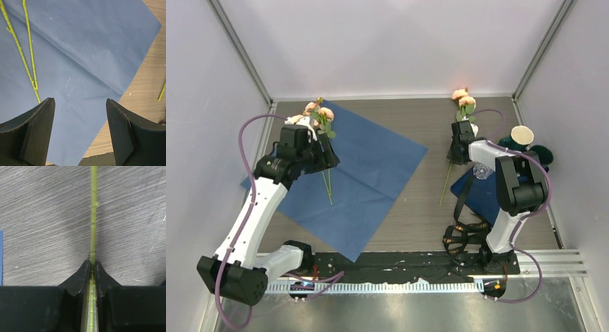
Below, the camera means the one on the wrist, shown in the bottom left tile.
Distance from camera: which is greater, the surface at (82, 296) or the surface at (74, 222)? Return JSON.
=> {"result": "surface at (74, 222)"}
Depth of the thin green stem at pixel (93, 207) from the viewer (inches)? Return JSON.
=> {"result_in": 5.2}
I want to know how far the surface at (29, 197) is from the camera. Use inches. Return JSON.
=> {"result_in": 5.6}
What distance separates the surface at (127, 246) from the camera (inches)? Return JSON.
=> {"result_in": 5.4}
